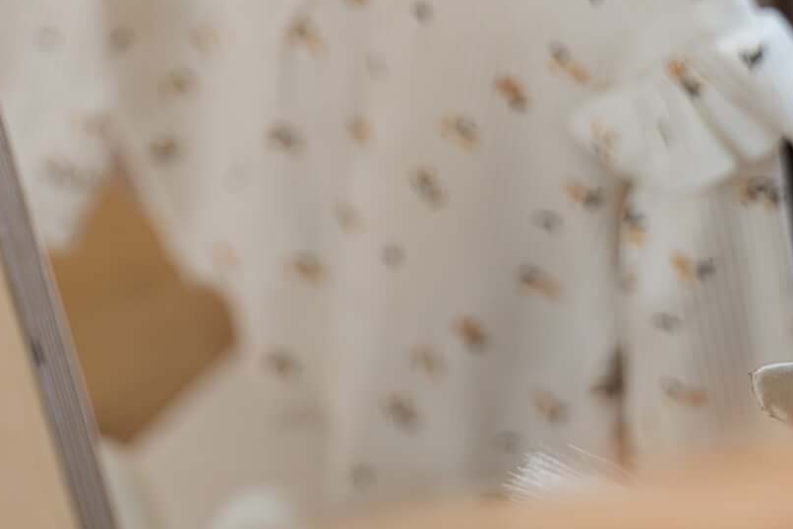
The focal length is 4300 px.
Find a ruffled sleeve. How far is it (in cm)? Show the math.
Position in the image: (711, 227)
Edge pixels: (688, 451), (735, 26)
Size in pixels = sqrt((735 - 688)**2 + (451 - 26)**2) = 428 px
Real size ~ 13.1 cm
Depth = focal length * real size / size in pixels = 4300 * 13.1 / 428 = 131.6 cm
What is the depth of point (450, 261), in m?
1.427
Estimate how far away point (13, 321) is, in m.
1.243
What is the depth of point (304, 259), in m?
1.522
